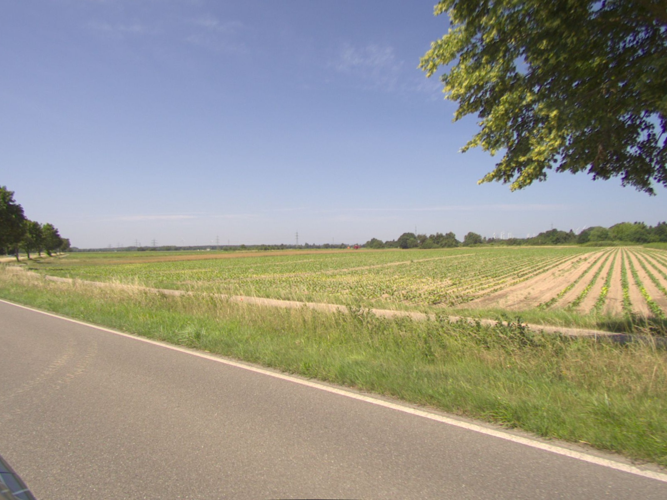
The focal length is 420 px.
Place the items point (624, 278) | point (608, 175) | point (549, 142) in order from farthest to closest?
point (624, 278) → point (608, 175) → point (549, 142)

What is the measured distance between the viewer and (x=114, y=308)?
1024 cm

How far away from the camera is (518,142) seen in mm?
6098

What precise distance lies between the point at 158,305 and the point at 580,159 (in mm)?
10077

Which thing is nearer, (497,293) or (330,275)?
(497,293)

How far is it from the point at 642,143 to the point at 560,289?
1810 cm

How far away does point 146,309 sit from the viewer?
32.5 ft

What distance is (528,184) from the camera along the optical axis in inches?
236

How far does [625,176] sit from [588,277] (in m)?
27.1

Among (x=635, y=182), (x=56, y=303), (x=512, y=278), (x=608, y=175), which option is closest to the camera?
(x=608, y=175)

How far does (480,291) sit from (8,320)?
20.6 m

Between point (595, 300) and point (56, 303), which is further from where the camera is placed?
point (595, 300)

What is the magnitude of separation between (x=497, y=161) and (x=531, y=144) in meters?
0.54

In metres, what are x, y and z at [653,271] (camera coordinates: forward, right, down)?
(33.54, 24.91, 1.63)

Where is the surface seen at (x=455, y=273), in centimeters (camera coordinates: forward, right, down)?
(3882, 1119, 216)

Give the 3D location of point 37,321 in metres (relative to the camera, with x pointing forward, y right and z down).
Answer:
(9.68, -7.08, 1.67)

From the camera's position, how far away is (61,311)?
10.9 meters

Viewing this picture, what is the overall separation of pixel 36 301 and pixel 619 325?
650 inches

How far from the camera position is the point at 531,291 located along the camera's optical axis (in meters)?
22.4

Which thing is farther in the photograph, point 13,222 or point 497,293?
point 13,222

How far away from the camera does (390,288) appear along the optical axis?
26.1 meters

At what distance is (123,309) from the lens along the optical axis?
1040 cm

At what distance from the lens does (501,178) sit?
6.43 metres
